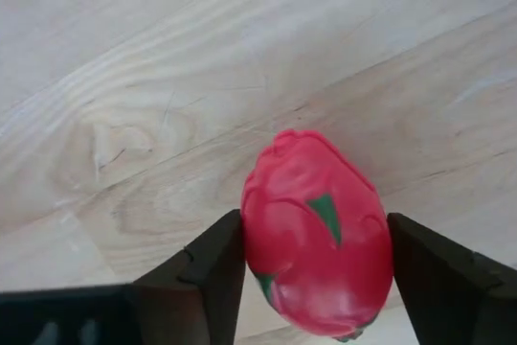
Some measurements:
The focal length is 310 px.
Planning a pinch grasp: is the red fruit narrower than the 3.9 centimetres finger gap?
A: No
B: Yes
A
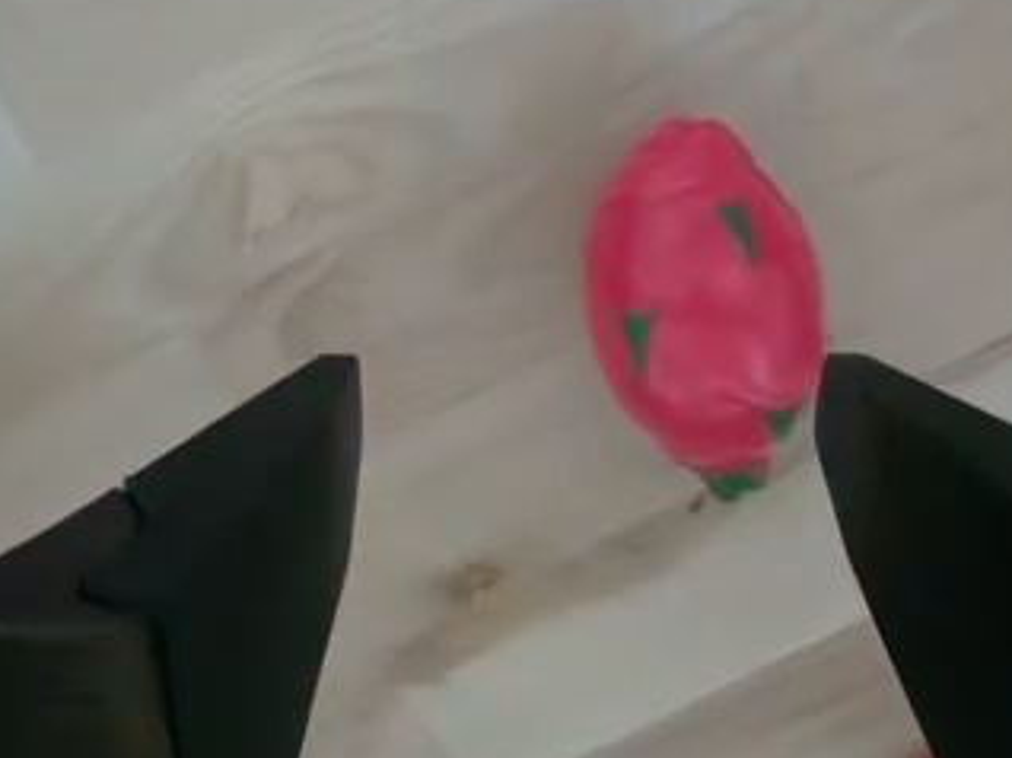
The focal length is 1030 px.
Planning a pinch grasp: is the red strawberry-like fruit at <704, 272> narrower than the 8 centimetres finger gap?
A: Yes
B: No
A
